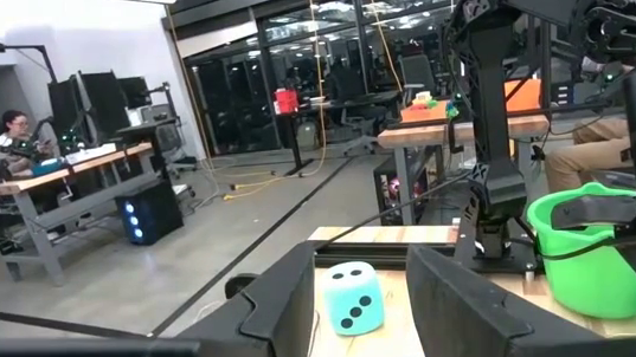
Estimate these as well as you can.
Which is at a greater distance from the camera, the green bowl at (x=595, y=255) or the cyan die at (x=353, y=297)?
I'd go with the cyan die.

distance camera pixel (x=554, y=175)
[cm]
Maybe 192.6 cm.

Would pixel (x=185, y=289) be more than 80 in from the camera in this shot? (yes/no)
Yes

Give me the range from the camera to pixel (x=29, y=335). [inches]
Close to 95.6 in.

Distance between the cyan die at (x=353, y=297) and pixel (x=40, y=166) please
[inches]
Roughly 136.3 in.

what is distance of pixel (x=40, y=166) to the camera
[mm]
Approximately 3127 mm.

